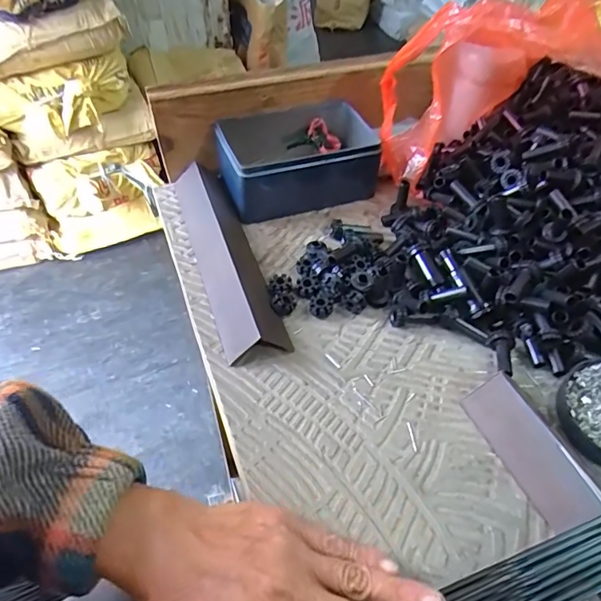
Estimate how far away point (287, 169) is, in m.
0.472
